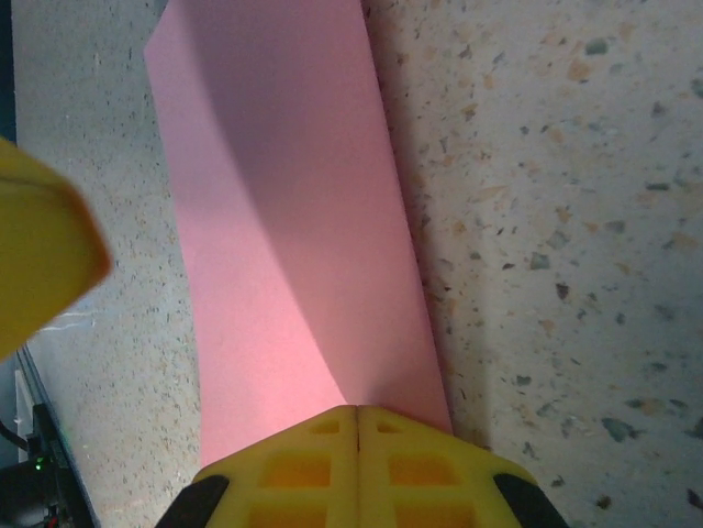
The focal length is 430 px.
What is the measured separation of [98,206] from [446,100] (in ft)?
0.80

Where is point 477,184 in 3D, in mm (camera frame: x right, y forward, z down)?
(22, 76, -15)

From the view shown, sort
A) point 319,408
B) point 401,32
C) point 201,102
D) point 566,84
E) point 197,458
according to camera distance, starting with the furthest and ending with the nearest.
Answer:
1. point 197,458
2. point 201,102
3. point 319,408
4. point 401,32
5. point 566,84

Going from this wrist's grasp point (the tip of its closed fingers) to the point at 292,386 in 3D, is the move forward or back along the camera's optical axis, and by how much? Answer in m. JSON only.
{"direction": "forward", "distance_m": 0.024}

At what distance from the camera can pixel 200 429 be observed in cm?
16.5

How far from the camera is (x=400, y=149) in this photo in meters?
0.09

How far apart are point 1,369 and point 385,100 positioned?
2.230 ft

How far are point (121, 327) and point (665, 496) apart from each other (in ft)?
0.80

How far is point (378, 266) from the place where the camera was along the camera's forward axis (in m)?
0.09

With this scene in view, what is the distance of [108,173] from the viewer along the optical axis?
0.23 m

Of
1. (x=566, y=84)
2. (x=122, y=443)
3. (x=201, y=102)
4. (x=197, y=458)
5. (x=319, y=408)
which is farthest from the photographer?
(x=122, y=443)

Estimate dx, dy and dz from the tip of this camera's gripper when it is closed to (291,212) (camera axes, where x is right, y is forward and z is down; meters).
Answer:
(-0.017, 0.018, -0.049)

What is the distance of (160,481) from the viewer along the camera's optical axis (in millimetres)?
201

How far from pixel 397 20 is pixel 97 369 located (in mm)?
282

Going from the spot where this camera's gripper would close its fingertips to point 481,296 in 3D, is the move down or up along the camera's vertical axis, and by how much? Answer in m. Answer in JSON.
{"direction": "up", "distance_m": 0.030}

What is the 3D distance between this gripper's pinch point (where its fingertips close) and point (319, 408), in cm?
1.9

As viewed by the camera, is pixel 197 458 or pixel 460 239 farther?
pixel 197 458

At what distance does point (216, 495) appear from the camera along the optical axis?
2.32 inches

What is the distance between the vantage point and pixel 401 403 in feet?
0.29

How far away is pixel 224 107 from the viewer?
13.3 centimetres

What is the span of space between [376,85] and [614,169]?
50 millimetres

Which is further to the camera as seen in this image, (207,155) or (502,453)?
(207,155)

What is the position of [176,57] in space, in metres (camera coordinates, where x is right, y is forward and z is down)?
(-0.065, 0.157, -0.078)

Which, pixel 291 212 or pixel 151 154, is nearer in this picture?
pixel 291 212

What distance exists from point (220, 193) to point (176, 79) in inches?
2.17

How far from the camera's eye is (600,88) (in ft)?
0.20

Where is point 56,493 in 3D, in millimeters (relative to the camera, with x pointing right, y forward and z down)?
(-248, 355, 188)
